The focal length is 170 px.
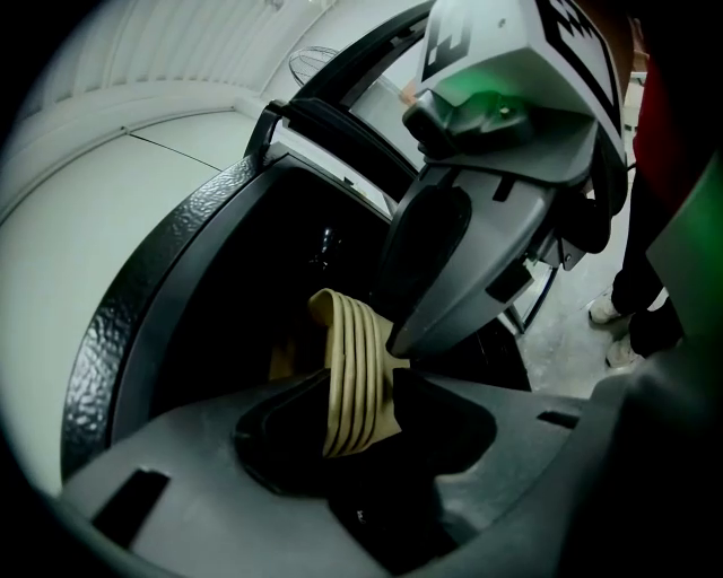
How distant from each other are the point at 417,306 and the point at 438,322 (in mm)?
14

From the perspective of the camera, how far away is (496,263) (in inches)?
1.87

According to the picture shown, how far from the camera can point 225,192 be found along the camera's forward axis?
71 mm

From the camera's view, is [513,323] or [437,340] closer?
[437,340]

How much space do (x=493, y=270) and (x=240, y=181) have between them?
0.136 m

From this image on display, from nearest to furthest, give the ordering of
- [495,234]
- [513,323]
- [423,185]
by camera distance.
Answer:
[495,234]
[423,185]
[513,323]

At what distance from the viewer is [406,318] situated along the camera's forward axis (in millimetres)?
83

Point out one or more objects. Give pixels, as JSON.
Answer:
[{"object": "black mini fridge", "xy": [148, 304]}, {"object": "container", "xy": [355, 379]}]

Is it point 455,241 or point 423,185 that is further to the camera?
point 423,185

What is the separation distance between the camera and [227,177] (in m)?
0.075

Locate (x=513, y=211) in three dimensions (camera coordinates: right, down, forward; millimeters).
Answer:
(50, -25, 43)

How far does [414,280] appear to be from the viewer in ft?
0.404

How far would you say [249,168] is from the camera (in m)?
0.090

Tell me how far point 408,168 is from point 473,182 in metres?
0.107

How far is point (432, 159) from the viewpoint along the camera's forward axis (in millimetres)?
89

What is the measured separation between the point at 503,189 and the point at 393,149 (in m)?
0.125

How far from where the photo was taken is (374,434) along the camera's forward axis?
84mm

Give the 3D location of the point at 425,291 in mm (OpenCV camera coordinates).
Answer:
(29, 2, 75)
